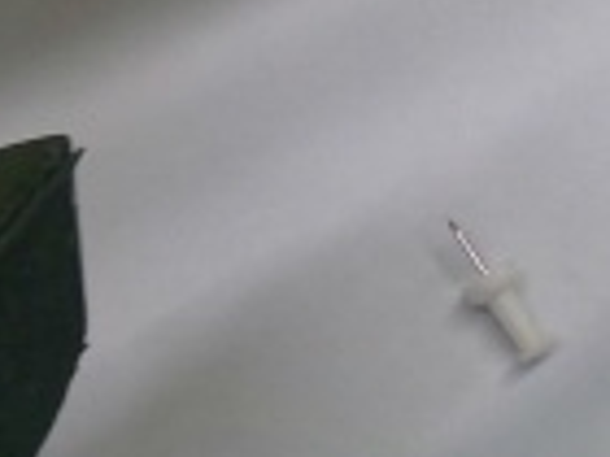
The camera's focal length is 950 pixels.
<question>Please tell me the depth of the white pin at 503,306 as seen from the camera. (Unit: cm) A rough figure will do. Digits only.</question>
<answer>14</answer>
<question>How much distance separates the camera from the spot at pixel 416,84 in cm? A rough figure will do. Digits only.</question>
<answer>15</answer>
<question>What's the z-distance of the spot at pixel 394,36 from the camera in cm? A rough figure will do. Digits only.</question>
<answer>16</answer>
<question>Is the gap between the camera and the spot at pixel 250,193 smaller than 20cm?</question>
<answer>Yes.</answer>
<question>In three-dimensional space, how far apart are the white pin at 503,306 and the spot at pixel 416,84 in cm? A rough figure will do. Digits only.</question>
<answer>4</answer>
